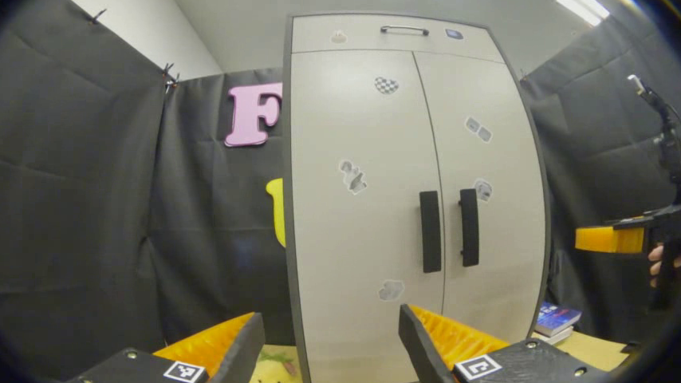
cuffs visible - NO
can see the handle - YES
